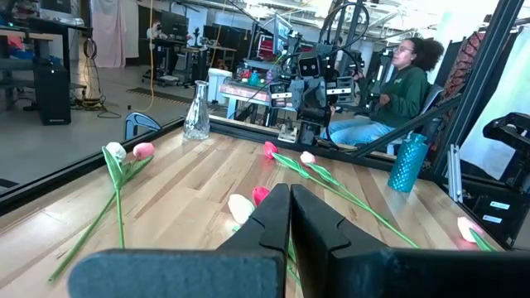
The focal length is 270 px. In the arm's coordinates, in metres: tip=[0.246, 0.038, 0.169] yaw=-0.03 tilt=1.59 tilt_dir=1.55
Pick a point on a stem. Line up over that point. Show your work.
Stem: at (70, 256)
Going straight down, the gripper lands: below the picture
Gap right in the picture ≈ -0.196 m
Gap up in the picture ≈ 0.137 m
Picture right, in the arm's axes = (cos(yaw), sin(yaw)) = (cos(-0.03), sin(-0.03)) = (1.000, -0.030)
Picture up, in the arm's axes = (-sin(yaw), cos(yaw)) = (0.030, 1.000)
Move = gap right · picture right + gap up · picture up = -0.196 · (1.000, -0.030) + 0.137 · (0.030, 1.000) = (-0.192, 0.143) m
Goal = tip + move = (0.246, 0.038) + (-0.192, 0.143) = (0.054, 0.181) m
Distance to move = √((-0.192)² + 0.143²) = 0.239 m
Lined up to begin with (within 0.02 m)? 0.239 ≥ 0.02, so no
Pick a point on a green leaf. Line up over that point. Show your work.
Green leaf: at (113, 165)
Going straight down, the gripper lands: below the picture
Gap right in the picture ≈ -0.234 m
Gap up in the picture ≈ 0.292 m
Picture right, in the arm's axes = (cos(yaw), sin(yaw)) = (cos(-0.03), sin(-0.03)) = (1.000, -0.030)
Picture up, in the arm's axes = (-sin(yaw), cos(yaw)) = (0.030, 1.000)
Move = gap right · picture right + gap up · picture up = -0.234 · (1.000, -0.030) + 0.292 · (0.030, 1.000) = (-0.225, 0.299) m
Goal = tip + move = (0.246, 0.038) + (-0.225, 0.299) = (0.021, 0.337) m
Distance to move = √((-0.225)² + 0.299²) = 0.374 m
Lined up to begin with (within 0.02 m)? 0.374 ≥ 0.02, so no
